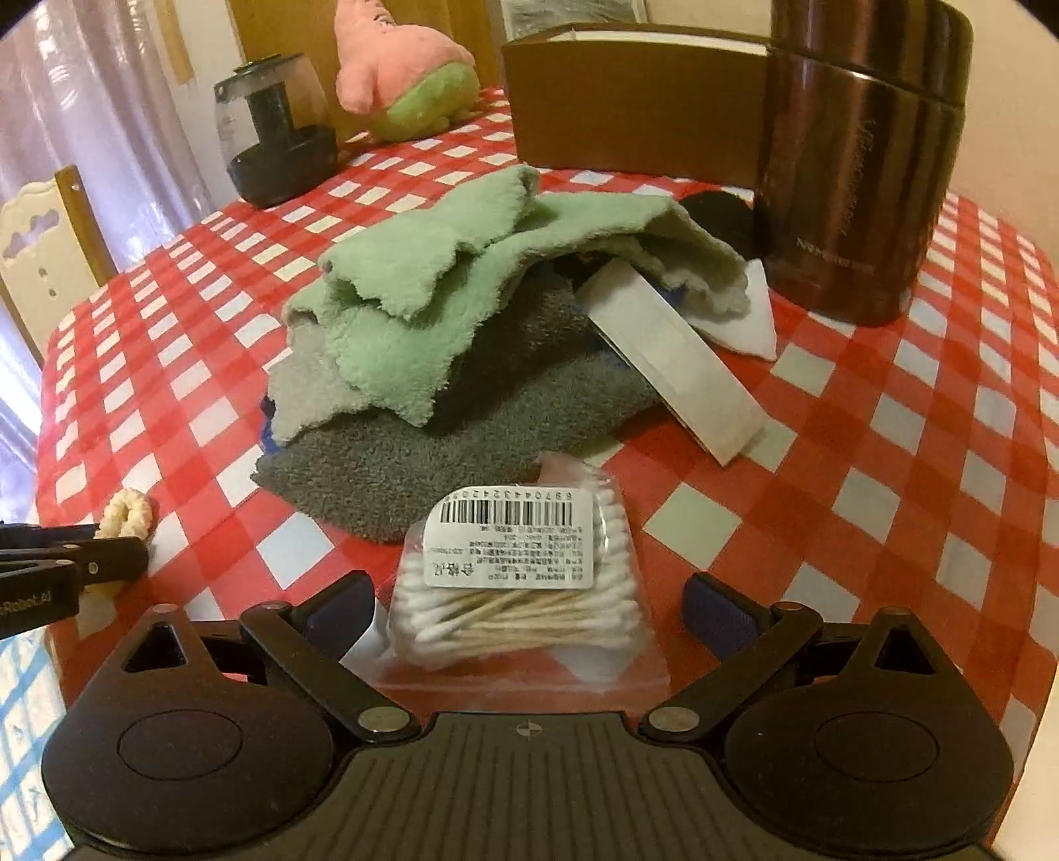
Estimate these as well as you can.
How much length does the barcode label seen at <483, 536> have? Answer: 4.9 cm
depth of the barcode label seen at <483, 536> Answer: 14.0 cm
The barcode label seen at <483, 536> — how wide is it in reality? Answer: 3.0 cm
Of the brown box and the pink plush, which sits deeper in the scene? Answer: The pink plush
